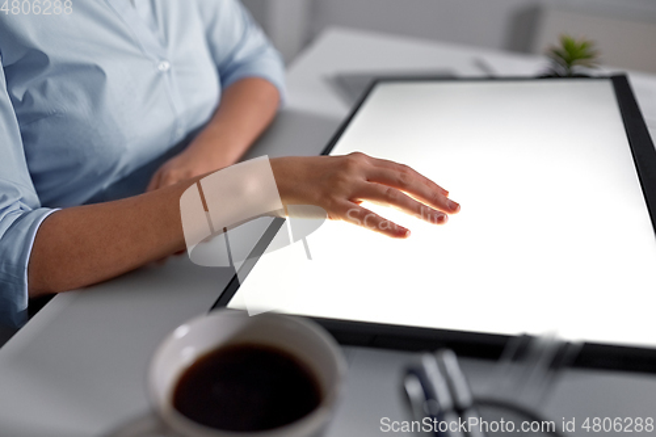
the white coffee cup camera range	41.2 centimetres.
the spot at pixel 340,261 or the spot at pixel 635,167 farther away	The spot at pixel 635,167.
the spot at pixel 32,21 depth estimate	59.0 centimetres.
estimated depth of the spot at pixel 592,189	57.2 centimetres.
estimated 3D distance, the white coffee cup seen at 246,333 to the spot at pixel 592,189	27.7 centimetres.
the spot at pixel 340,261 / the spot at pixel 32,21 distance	27.6 centimetres.
